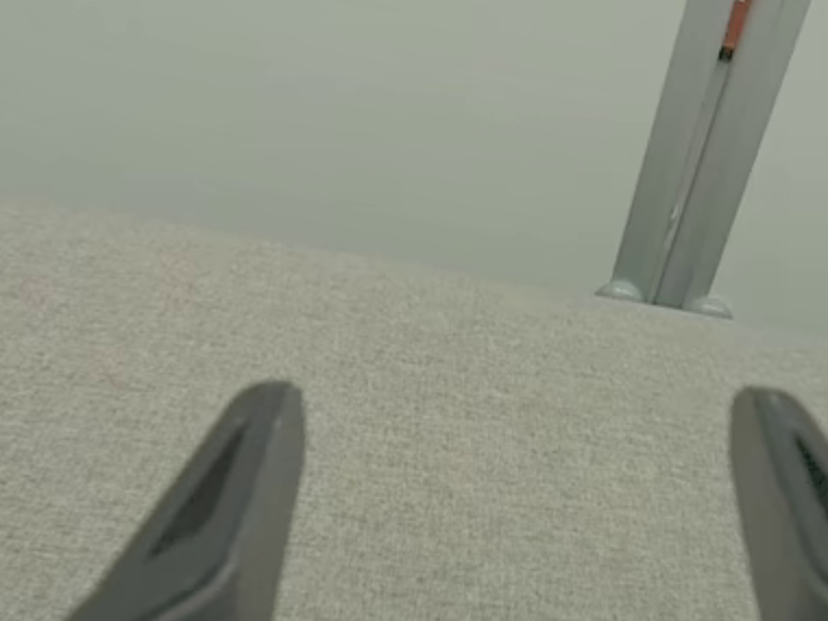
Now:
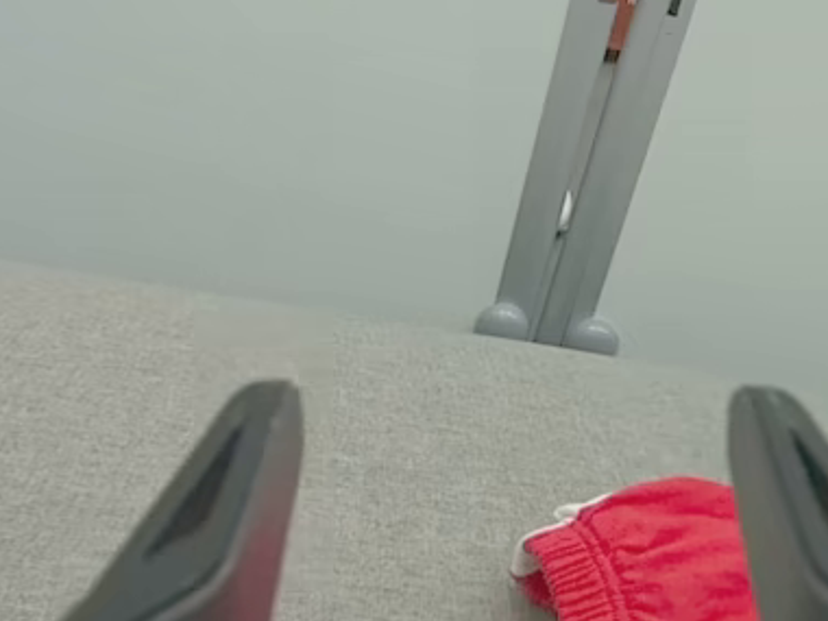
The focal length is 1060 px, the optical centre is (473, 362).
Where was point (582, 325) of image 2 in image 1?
[697, 300]
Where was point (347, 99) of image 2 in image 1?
[472, 81]
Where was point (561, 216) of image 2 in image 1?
[680, 189]
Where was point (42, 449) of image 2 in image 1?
[227, 378]
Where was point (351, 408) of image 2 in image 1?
[502, 353]
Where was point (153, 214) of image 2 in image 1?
[284, 193]
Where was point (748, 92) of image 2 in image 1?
out of view
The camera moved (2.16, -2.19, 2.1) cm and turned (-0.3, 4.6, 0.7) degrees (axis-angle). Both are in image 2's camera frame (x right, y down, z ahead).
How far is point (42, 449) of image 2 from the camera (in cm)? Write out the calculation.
Same point in image 1: (227, 378)
Lens distortion: small
With the camera's turn undone = (227, 378) rotated by (0.3, -4.6, -0.7) degrees = (136, 376)
Parallax in x = 136 − 42 = 94 px
Pixels from centre = 136 − 473 = -337 px
Depth = (focal length × move right − pixels from centre × move ahead) ÷ parallax = (1060 × 2.16 − (-337) × 2.1) ÷ 94 = (2289.6 − (-707.7)) ÷ 94 = 2997.3 ÷ 94 = 31.9 cm
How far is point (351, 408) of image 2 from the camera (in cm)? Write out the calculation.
Same point in image 1: (502, 353)
Lens distortion: small
With the camera's turn undone = (502, 353) rotated by (0.3, -4.6, -0.7) degrees = (417, 348)
Parallax in x = 417 − 351 = 66 px
Pixels from centre = 417 − 473 = -56 px
Depth = (focal length × move right − pixels from centre × move ahead) ÷ parallax = (1060 × 2.16 − (-56) × 2.1) ÷ 66 = (2289.6 − (-117.6)) ÷ 66 = 2407.2 ÷ 66 = 36.5 cm
